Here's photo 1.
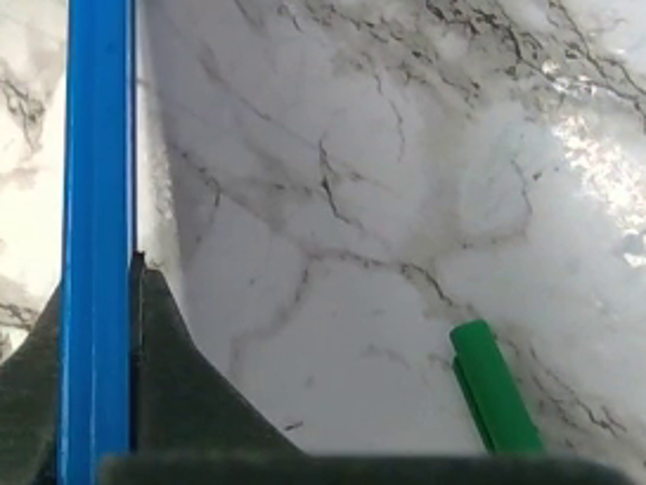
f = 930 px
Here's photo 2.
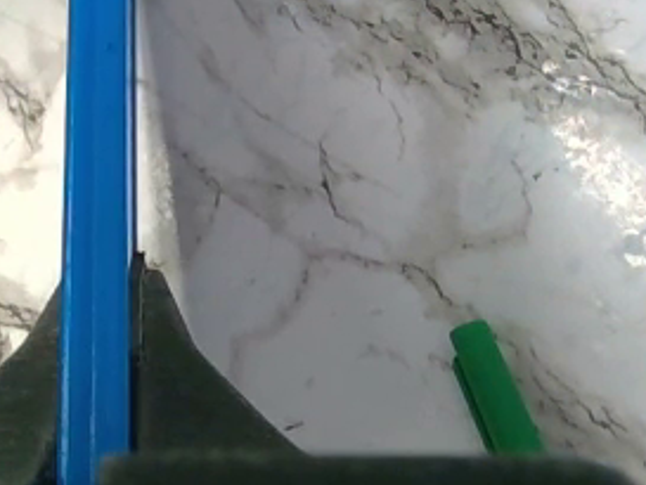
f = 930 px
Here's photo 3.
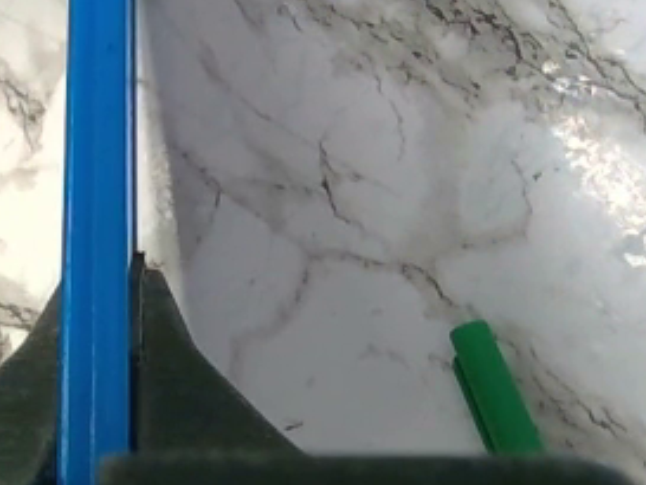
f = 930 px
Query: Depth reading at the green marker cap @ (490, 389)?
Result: Approximately 0.261 meters
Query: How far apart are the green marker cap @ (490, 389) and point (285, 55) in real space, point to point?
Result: Approximately 0.127 meters
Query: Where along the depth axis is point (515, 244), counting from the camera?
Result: Approximately 0.273 meters
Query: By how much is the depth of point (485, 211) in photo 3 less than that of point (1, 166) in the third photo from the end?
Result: 0.072 meters
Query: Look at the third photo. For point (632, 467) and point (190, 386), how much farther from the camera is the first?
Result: Approximately 0.157 meters
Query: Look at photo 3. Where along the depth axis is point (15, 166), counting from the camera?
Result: Approximately 0.347 meters
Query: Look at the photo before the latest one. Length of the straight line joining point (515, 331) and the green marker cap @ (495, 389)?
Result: Approximately 0.018 meters
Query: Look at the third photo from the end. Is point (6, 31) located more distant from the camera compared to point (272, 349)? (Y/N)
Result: Y
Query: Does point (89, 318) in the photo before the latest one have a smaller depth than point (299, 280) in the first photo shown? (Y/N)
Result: Y
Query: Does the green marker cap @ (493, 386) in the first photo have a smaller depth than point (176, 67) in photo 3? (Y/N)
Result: Y
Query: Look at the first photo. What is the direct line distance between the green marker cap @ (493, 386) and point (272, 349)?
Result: Approximately 0.068 meters
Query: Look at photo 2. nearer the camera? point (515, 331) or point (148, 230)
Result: Point (515, 331)
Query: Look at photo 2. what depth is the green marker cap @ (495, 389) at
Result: Approximately 0.260 meters
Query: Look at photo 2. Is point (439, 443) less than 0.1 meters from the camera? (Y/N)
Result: N
